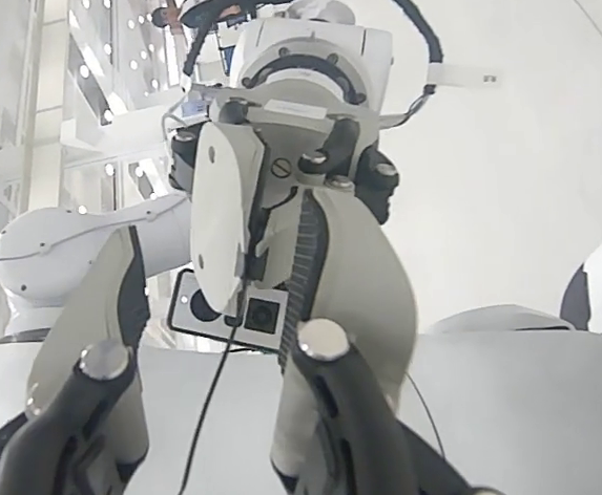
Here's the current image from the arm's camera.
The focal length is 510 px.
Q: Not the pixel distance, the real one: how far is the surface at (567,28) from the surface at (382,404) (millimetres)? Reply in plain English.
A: Looks like 1628 mm.
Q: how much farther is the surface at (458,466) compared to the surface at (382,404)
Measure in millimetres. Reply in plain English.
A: 321 mm behind.
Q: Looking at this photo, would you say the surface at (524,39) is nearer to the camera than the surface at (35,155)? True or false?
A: true
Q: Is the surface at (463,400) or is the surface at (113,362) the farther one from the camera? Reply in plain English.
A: The surface at (463,400) is farther.
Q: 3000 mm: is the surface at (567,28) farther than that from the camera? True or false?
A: false
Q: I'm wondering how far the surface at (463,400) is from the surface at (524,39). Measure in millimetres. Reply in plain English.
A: approx 1527 mm
